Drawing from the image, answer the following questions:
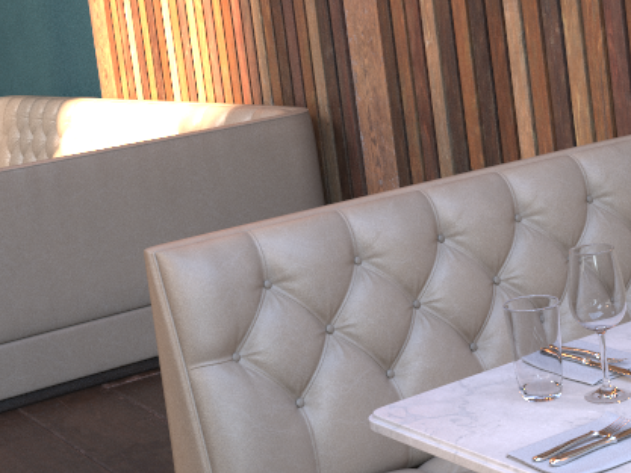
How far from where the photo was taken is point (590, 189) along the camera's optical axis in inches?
136

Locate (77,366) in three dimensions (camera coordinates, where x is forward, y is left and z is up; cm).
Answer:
(497, 86, -47)

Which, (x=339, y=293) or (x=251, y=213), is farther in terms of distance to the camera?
(x=251, y=213)

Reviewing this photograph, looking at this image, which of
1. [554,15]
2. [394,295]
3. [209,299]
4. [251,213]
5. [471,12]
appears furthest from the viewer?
[251,213]

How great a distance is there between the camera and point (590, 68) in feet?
13.6

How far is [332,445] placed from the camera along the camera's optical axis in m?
2.97

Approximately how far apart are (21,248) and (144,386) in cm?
67

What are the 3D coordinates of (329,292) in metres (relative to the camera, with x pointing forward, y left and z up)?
(3.02, -0.03, -0.12)

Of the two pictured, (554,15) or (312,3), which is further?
(312,3)

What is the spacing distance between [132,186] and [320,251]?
211cm

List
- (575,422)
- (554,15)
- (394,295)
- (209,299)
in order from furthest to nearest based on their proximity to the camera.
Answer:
(554,15)
(394,295)
(209,299)
(575,422)

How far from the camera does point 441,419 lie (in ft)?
7.21

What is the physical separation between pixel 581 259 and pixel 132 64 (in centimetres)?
541

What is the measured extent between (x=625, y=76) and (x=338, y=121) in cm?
172

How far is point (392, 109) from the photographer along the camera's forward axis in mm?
5148

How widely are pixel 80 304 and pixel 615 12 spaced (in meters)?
2.21

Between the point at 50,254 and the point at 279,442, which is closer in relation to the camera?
the point at 279,442

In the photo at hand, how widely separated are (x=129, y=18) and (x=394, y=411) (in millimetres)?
5221

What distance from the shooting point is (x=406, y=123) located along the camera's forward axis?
509 centimetres

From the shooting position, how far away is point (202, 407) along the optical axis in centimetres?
288

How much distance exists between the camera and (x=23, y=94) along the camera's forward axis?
910cm

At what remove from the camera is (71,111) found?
7653 millimetres

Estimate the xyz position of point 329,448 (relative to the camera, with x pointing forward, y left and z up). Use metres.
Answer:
(2.97, -0.03, -0.45)
